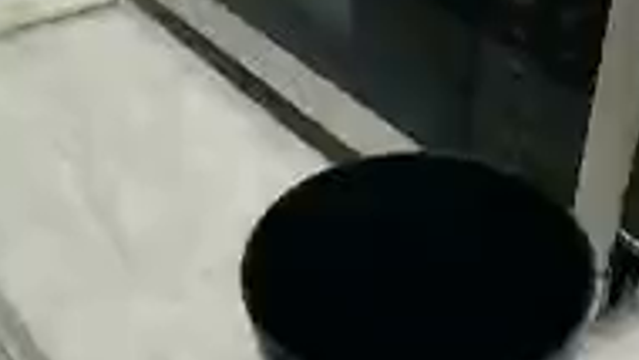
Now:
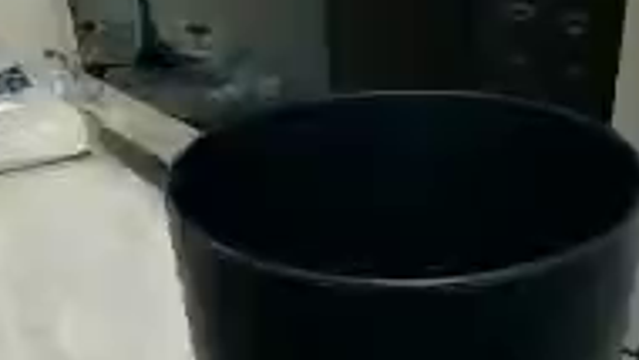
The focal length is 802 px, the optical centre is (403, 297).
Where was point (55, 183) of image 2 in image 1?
[89, 39]
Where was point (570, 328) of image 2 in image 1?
out of view
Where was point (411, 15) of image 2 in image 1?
out of view
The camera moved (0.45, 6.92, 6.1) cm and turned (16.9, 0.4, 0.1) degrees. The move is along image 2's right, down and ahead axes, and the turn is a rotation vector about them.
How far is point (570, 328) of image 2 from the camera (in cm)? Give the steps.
In image 1: out of view, so can't triangulate
Depth ~ 10.8 cm
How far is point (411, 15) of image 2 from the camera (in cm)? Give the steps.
In image 1: out of view, so can't triangulate
Depth ~ 29.5 cm
